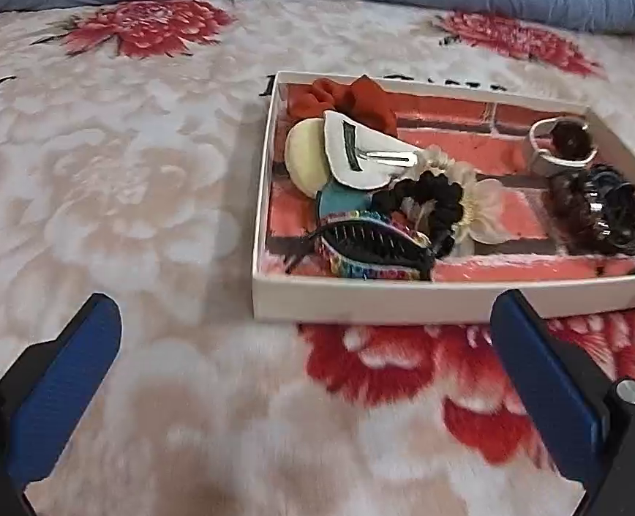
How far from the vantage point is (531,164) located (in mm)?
343

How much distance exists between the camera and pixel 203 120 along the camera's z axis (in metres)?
0.37

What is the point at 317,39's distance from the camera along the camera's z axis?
52.5cm

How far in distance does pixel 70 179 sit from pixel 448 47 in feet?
1.62

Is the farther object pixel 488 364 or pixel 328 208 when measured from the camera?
pixel 328 208

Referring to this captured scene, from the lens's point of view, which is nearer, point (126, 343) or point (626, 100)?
point (126, 343)

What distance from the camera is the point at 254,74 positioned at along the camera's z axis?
17.38 inches

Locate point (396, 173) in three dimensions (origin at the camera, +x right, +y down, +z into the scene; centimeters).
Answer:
(5.4, -5.7, 30.1)

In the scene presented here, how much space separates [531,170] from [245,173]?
0.24 meters

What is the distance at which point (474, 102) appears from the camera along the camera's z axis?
0.39m

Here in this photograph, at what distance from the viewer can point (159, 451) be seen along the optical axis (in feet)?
0.59

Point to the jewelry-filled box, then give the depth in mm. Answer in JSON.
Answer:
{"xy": [449, 290], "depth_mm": 215}

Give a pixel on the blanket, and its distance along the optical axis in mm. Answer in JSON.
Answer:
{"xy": [83, 181], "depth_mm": 294}

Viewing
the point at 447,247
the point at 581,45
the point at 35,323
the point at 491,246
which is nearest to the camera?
the point at 35,323

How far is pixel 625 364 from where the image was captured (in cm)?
22.4

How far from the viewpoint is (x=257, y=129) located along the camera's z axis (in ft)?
1.19

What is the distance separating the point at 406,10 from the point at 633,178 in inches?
19.99

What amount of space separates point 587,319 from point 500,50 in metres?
0.47

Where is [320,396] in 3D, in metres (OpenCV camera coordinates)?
(0.002, 0.066, 0.209)
